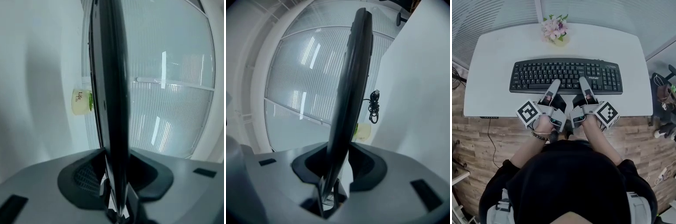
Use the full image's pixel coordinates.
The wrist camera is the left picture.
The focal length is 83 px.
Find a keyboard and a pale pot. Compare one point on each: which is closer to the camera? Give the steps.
Keyboard: pixel (110, 75), depth ≈ 6.0 cm
Pale pot: pixel (80, 101), depth ≈ 34.5 cm
Compare the depths: 6.0 < 34.5
Closer to the camera: keyboard
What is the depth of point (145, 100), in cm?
60.5
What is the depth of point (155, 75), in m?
0.553
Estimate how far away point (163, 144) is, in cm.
77.3
